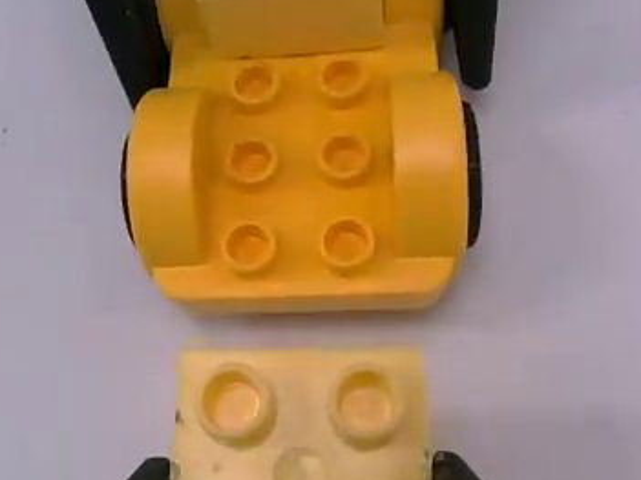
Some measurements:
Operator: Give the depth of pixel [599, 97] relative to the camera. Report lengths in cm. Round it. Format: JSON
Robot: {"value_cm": 15}
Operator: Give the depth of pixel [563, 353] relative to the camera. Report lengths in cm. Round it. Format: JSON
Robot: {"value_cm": 13}
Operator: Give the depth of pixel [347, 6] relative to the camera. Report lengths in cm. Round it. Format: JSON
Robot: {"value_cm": 12}
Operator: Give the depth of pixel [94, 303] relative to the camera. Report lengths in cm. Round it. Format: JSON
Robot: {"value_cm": 14}
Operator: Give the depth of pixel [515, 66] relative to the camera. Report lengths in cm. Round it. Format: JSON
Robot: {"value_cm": 16}
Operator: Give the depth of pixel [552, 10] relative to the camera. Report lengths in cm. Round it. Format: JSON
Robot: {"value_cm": 16}
